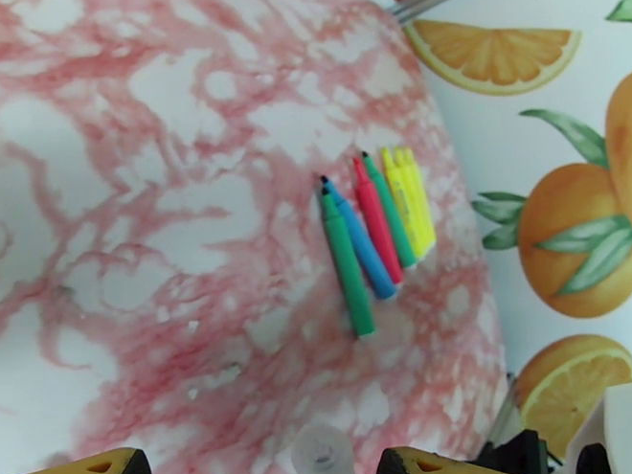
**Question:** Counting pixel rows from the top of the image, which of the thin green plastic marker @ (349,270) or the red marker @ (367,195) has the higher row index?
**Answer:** The thin green plastic marker

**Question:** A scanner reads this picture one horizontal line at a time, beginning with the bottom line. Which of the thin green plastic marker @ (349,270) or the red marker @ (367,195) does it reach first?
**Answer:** The thin green plastic marker

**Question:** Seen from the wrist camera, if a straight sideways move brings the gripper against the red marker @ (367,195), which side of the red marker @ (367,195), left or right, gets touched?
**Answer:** Left

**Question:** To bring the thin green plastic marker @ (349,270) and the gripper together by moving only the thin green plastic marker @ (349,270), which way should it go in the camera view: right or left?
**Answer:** Left

